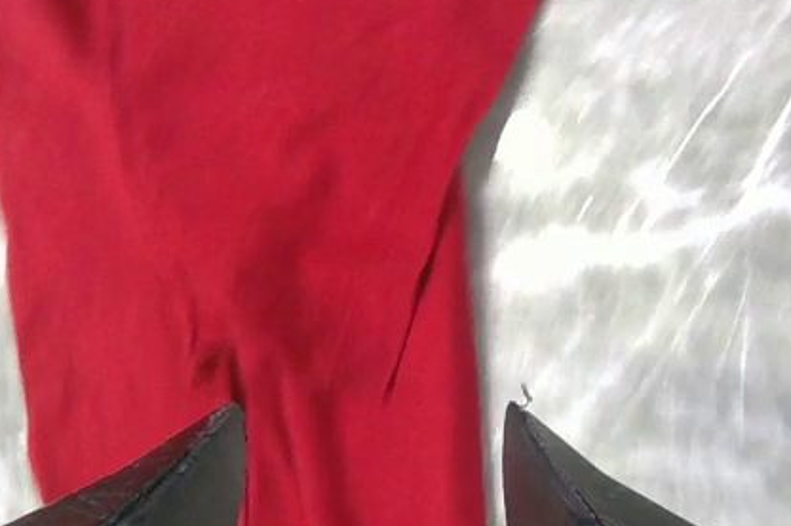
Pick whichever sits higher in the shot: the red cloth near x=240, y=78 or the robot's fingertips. the red cloth near x=240, y=78
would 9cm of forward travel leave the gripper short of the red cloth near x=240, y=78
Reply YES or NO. YES
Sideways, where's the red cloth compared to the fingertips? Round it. left: 6cm
